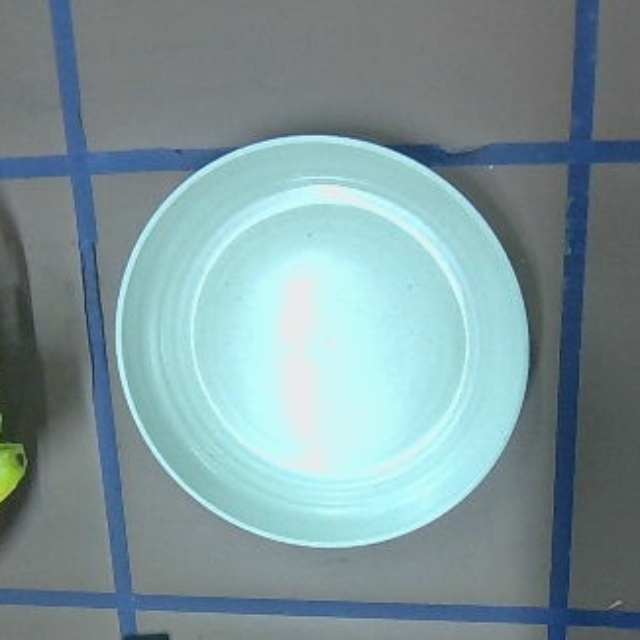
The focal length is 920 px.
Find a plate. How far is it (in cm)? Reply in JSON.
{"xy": [320, 334], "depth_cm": 45.0}
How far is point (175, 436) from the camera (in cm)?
46.1
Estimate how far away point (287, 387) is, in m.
0.460
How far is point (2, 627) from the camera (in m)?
0.527
